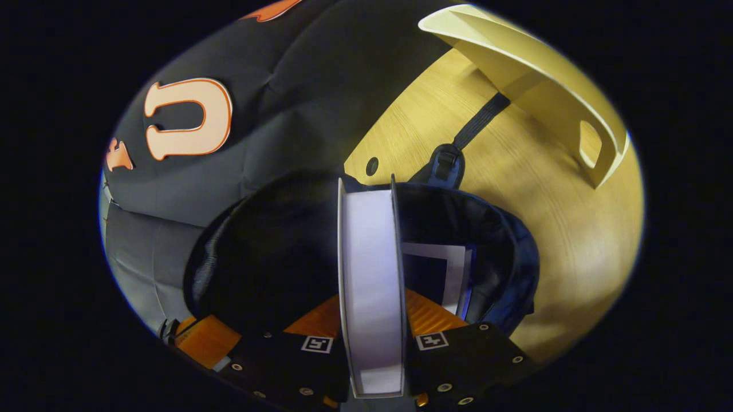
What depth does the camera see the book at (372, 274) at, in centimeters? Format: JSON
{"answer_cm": 10.9}
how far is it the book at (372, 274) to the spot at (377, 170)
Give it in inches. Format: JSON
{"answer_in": 15.3}
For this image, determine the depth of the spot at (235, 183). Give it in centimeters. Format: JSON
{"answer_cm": 45.5}
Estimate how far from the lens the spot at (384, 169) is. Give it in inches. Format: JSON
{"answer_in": 17.1}
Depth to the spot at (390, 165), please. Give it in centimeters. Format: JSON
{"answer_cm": 41.7}
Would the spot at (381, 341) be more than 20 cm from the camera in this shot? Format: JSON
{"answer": false}
